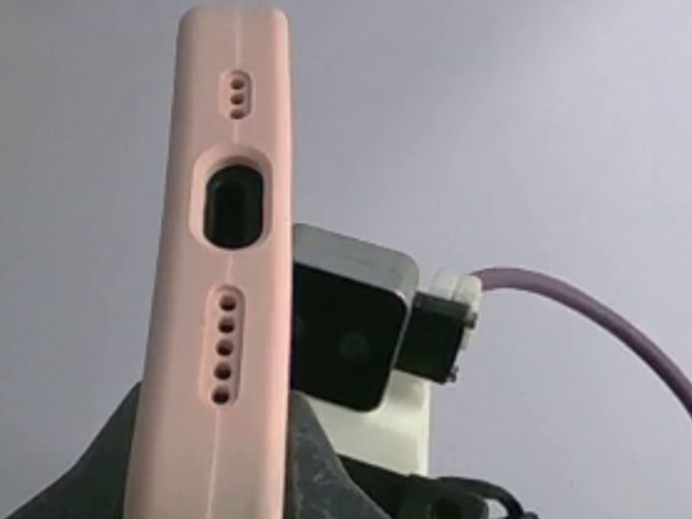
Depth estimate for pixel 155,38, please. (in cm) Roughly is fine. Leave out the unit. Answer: 84
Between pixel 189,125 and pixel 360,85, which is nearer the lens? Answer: pixel 189,125
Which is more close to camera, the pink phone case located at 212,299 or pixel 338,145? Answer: pink phone case located at 212,299
